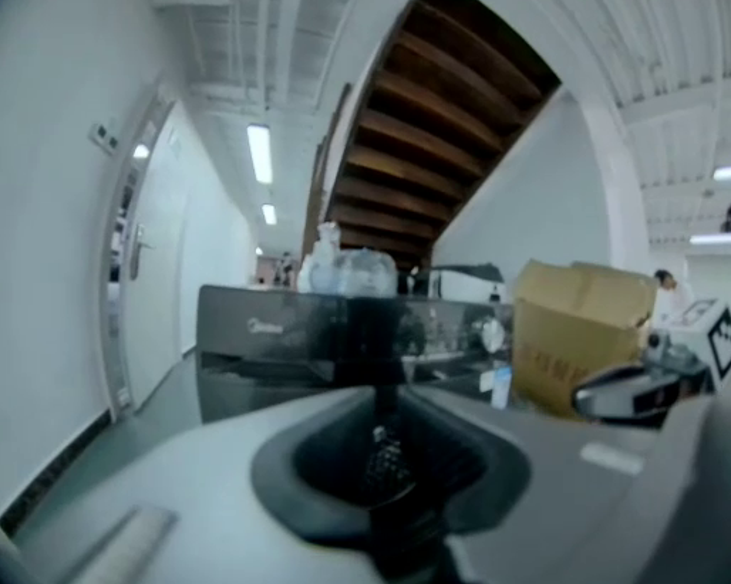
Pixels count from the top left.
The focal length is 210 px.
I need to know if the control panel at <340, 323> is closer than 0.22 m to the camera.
No.
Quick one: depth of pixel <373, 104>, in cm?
111.3 cm.
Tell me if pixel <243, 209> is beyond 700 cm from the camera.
No.
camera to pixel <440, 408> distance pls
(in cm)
7.6 cm.
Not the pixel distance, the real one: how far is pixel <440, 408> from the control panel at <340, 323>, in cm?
22.6 cm.
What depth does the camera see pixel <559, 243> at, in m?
1.101 m.
